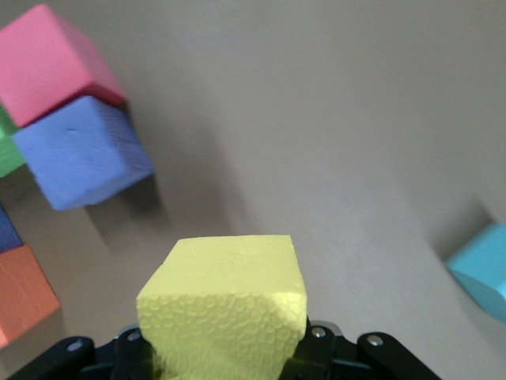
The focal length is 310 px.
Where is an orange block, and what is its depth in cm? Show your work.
Pixel: (28, 300)
Opposite edges: (29, 247), (29, 328)
Size in the image = 328 − 247 = 81 px
True size ≈ 6.9 cm
Depth = focal length × true size ÷ size in the image = 310 × 6.9 ÷ 81 = 26.4 cm
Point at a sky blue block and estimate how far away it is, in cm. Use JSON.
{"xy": [83, 153], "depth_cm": 20.4}
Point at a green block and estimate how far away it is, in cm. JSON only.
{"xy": [11, 158], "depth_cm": 24.2}
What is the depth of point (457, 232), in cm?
27.0
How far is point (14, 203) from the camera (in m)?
0.265
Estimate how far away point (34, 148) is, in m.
0.203
